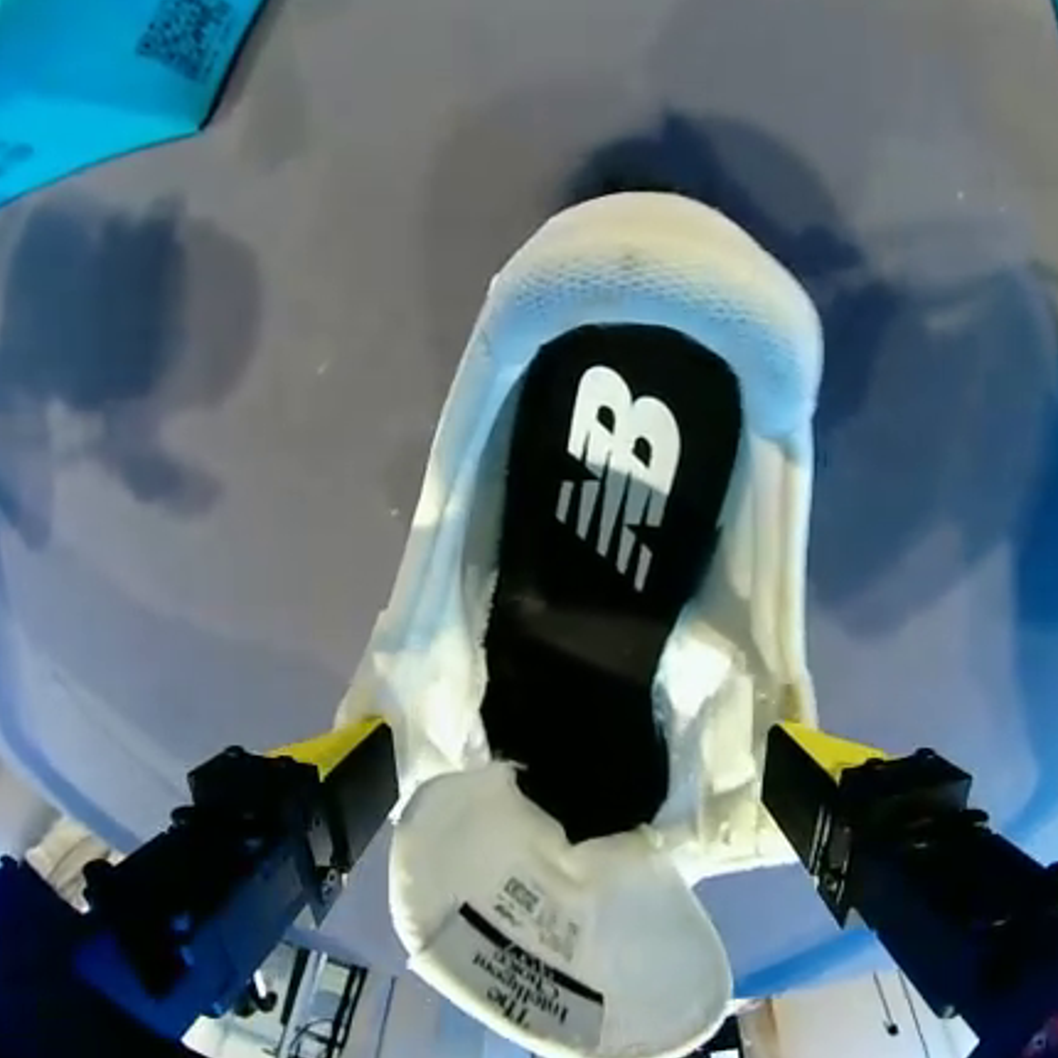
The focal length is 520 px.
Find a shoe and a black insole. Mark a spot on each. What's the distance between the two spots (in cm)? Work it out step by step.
Shoe: at (584, 663), depth ≈ 15.2 cm
Black insole: at (628, 414), depth ≈ 12.6 cm
Offset across the image ≈ 6.9 cm
Depth offset = 15.2 − 12.6 = 2.6 cm
Distance = √(offset across the image² + depth offset²) = √(6.9² + 2.6²) = 7.4 cm
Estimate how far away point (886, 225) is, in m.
0.142
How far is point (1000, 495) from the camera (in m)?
0.180
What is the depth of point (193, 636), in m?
0.209
